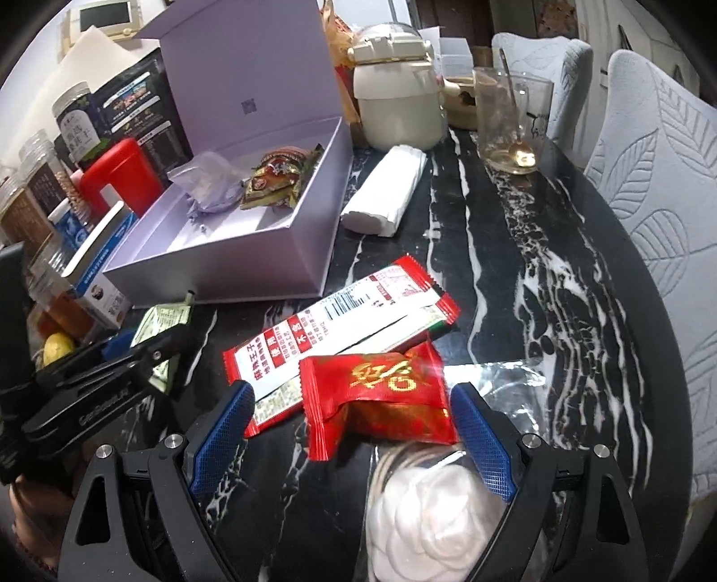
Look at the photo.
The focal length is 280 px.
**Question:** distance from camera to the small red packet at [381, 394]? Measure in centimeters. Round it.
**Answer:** 10

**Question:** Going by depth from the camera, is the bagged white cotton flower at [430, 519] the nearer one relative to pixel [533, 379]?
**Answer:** Yep

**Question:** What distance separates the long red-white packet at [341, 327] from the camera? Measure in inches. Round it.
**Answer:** 6

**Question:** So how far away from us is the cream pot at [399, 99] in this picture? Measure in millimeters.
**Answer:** 221

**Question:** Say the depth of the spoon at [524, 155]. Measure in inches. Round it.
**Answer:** 8

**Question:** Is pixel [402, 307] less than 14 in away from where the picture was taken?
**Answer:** Yep

